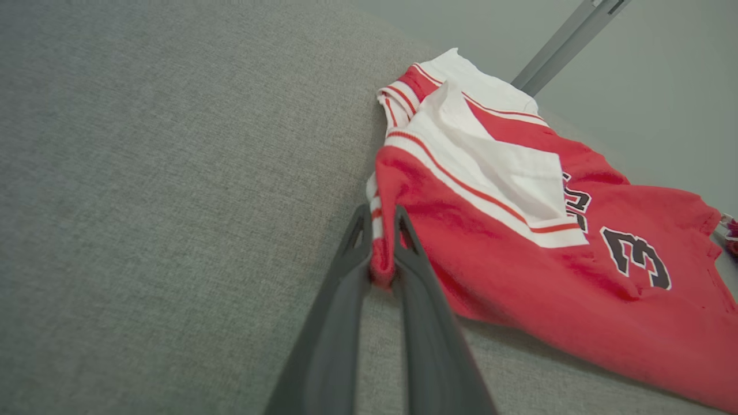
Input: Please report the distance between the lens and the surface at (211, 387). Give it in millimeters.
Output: 101 millimeters
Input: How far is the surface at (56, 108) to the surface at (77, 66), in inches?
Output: 1.3 inches
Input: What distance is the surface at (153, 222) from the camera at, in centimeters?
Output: 11.9 centimeters
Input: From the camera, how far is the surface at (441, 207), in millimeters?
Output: 141 millimeters
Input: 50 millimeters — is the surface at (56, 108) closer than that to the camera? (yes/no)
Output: no
